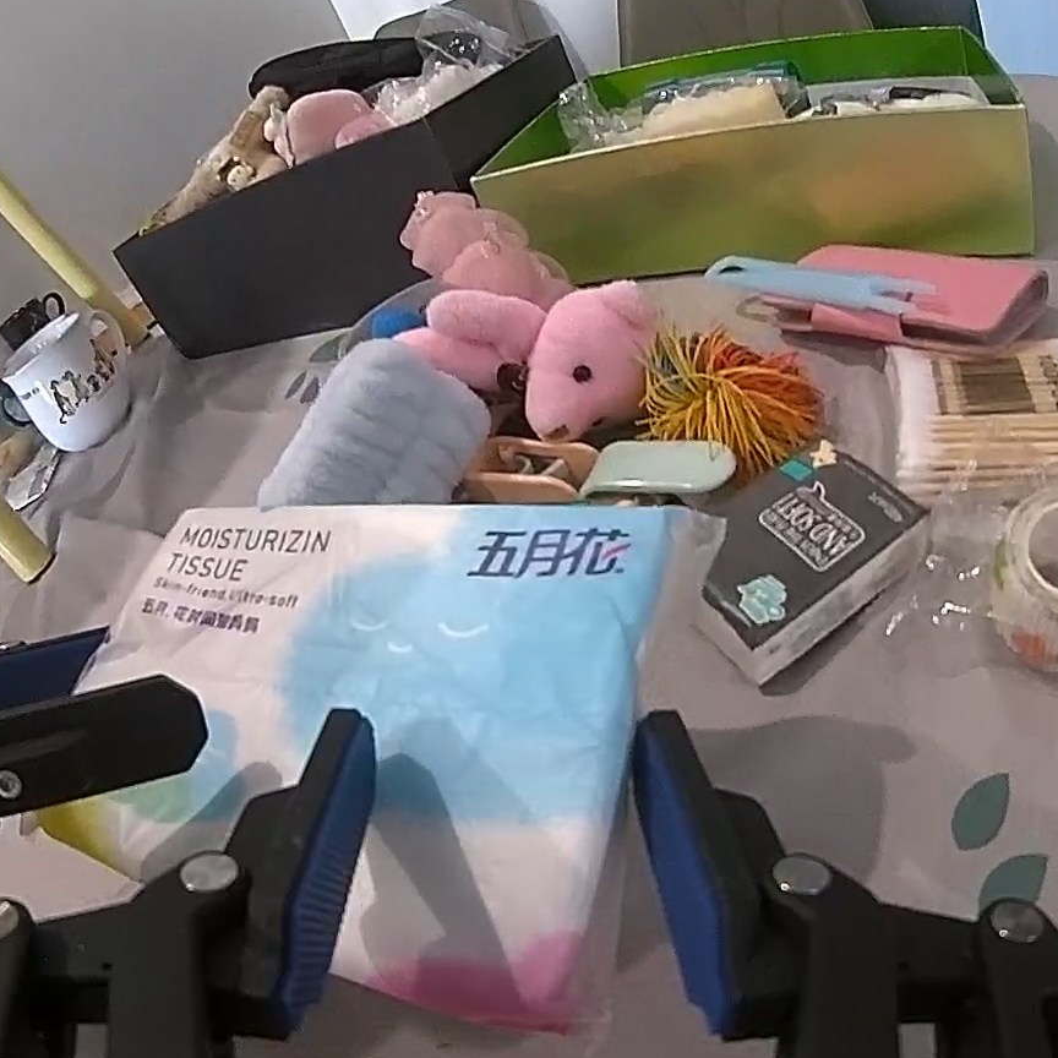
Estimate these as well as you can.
**If someone pokes the right side of the mug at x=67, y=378 from the camera's perspective, does it slide farther or closer with respect to the pink plush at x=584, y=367?**
farther

**To put the pink plush on the opposite side of the mug in the camera's view, should it be moved left or right?**
left

